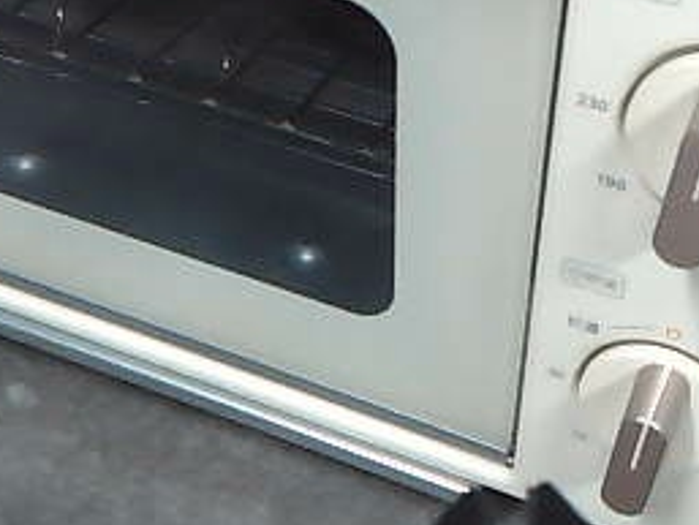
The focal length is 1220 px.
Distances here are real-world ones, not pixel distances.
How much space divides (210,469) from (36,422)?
0.171 feet

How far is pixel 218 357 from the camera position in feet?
1.074

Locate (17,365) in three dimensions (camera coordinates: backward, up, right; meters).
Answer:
(-0.374, -0.030, -0.095)

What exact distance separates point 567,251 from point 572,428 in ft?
0.173

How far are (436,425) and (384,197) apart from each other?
7.1cm

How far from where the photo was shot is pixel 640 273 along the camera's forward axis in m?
0.237

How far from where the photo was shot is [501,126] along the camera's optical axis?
0.763 feet

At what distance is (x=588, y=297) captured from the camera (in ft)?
0.812

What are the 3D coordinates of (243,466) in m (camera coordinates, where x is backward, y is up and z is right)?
(-0.345, -0.056, -0.029)

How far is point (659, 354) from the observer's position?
24.7 centimetres

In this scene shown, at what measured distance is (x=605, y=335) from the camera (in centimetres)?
25.3

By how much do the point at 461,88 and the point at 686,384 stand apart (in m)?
0.077

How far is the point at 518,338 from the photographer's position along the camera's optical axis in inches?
10.60

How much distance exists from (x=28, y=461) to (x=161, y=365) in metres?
0.048

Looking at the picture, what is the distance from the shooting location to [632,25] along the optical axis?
0.201 m

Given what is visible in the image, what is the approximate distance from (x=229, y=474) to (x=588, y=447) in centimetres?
11.1

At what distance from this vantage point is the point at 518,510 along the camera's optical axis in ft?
1.083

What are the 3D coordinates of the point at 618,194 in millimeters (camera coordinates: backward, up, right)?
(-226, 13, 50)
